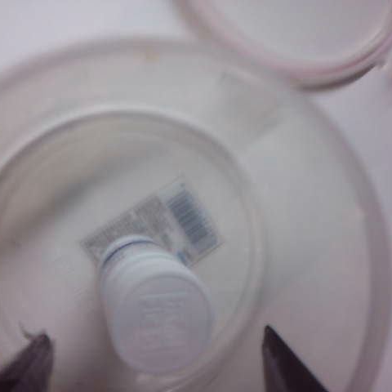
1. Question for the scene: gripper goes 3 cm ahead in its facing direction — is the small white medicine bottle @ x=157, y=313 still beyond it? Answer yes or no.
No.
